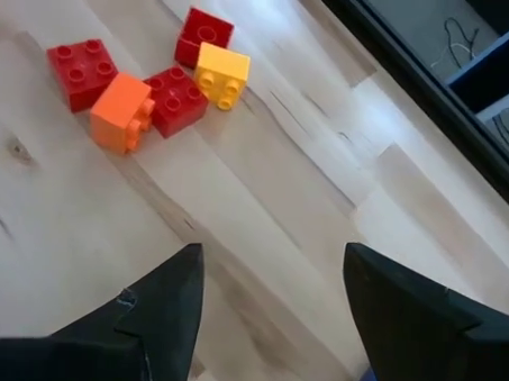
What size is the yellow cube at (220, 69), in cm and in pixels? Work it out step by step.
Physical size ≈ 3.3 cm
Opposite edges: (211, 100), (227, 50)
Size in pixels = √((227 - 211)² + (100 - 50)²) = 52 px
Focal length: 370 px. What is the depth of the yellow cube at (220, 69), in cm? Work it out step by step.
Depth = focal length × physical size / size in pixels = 370 × 3.3 / 52 = 23.5 cm
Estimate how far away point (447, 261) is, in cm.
26.8
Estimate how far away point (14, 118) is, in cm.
20.3
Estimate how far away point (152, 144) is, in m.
0.23
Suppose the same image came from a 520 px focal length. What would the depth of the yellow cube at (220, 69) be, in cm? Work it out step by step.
Depth = focal length × physical size / size in pixels = 520 × 3.3 / 52 = 33.0 cm
